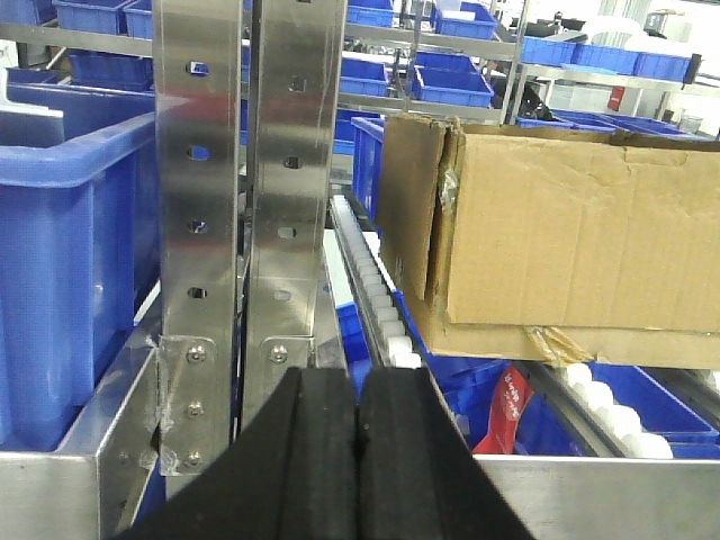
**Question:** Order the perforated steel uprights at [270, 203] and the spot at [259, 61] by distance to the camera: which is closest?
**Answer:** the spot at [259, 61]

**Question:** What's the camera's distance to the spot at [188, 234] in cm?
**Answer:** 34.8 centimeters

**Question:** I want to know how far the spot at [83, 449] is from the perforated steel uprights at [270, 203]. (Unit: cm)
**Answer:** 17.3 centimeters

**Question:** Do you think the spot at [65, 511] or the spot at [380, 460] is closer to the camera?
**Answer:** the spot at [380, 460]

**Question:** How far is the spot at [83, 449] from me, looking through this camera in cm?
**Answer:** 29.0 centimeters

